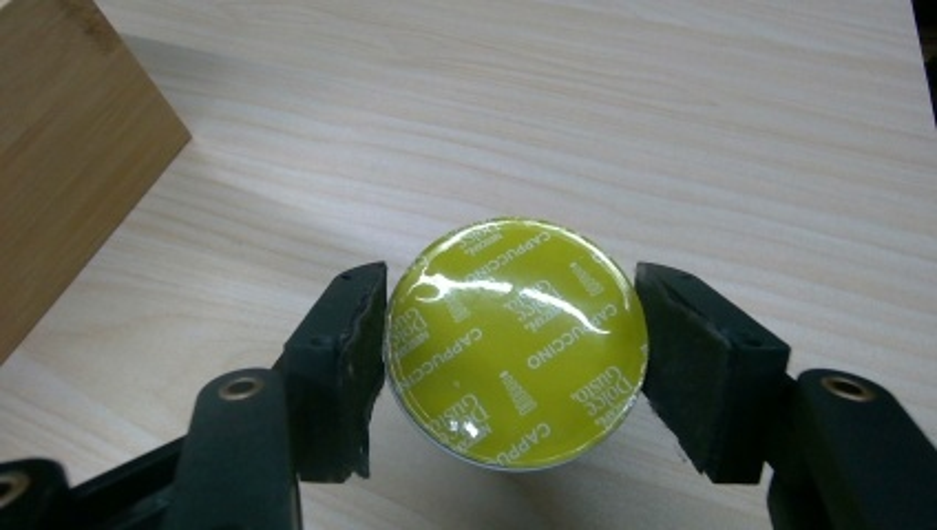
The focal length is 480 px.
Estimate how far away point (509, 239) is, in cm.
9.0
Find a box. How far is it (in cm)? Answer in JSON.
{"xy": [67, 166], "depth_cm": 16.3}
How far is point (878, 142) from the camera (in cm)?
19.6
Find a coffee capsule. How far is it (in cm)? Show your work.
Pixel: (513, 336)
Edges: (387, 344), (646, 344)
Span in pixels = 646 − 387 = 259 px
Real span ≈ 4.6 cm
Distance from the camera = focal length × real span / span in pixels = 480 × 4.6 / 259 = 8.5 cm
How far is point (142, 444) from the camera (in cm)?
14.5
